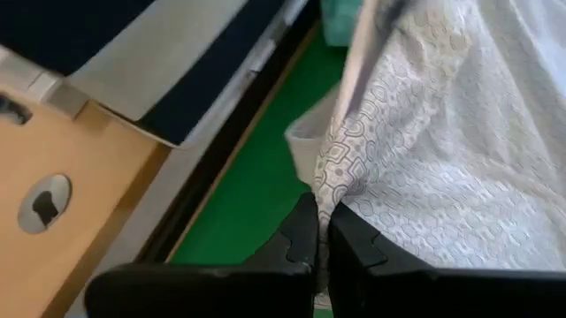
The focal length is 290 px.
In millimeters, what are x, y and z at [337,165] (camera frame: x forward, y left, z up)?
(104, -19, -1)

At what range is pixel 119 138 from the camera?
341 millimetres

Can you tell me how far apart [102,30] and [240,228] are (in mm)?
202

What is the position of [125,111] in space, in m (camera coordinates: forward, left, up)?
(0.220, 0.124, 0.039)

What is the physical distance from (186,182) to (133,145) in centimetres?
7.9

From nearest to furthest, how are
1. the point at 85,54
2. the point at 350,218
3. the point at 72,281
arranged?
the point at 350,218 → the point at 85,54 → the point at 72,281

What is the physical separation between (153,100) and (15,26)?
0.095 metres

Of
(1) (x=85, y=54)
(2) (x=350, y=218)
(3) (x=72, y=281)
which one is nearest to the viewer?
(2) (x=350, y=218)

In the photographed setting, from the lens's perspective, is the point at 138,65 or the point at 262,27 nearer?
the point at 138,65

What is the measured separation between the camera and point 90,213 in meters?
0.308

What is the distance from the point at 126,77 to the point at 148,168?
0.142 meters

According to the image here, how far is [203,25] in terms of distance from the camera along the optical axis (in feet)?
0.798

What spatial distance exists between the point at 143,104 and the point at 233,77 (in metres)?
0.113

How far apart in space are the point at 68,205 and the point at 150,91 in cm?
19.5

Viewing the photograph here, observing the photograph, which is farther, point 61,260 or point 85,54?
point 61,260

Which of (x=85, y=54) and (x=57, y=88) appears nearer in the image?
(x=85, y=54)

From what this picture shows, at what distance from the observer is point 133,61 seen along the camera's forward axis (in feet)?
0.666

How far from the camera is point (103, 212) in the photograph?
1.000 feet

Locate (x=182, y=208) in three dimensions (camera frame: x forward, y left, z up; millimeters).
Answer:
(310, 111, -50)

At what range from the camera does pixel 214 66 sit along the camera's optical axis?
0.283 m

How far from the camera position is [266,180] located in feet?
1.010

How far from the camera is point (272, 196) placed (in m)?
0.298

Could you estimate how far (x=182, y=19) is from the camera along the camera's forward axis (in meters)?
0.222
